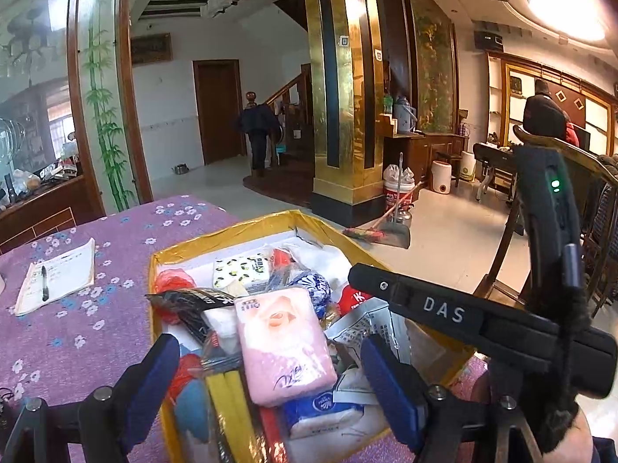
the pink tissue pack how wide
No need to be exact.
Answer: 6 cm.
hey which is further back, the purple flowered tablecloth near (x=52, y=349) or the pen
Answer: The pen.
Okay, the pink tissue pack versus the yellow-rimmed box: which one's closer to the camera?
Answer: The pink tissue pack.
